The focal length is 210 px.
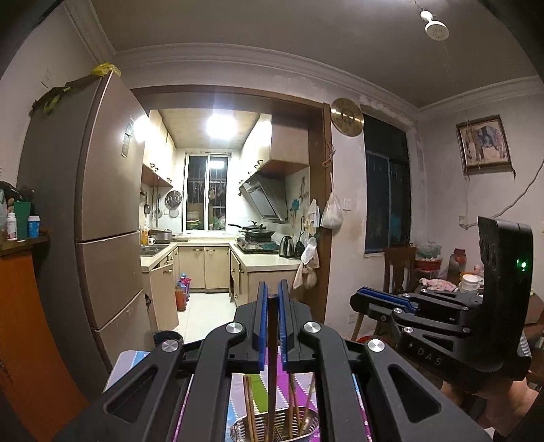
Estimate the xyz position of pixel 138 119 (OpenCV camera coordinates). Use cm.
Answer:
(-70.6, -59.4, 82.9)

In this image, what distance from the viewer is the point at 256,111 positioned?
5.007 ft

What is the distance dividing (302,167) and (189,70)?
1308mm

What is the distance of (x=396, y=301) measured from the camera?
15.0 cm

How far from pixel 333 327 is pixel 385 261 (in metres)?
0.76

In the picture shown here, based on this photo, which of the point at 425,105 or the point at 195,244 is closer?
the point at 425,105

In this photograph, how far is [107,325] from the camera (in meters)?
0.60

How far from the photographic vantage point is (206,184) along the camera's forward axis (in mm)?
3426

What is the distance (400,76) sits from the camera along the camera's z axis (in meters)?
1.24

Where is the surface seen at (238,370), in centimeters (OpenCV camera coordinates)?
(-1.3, 5.3, 6.7)

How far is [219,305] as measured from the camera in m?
2.62

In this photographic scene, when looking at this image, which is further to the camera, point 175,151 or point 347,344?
point 175,151

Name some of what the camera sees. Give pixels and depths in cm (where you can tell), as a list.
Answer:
- chair [398,269]: 173.4 cm
- dark wooden chopstick [272,367]
- perforated metal utensil holder [306,427]

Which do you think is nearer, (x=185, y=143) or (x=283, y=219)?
(x=283, y=219)

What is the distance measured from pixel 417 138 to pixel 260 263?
2258 mm

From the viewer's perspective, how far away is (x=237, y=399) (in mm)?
412

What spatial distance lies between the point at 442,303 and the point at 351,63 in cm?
195.5

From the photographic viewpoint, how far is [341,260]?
1.56 meters
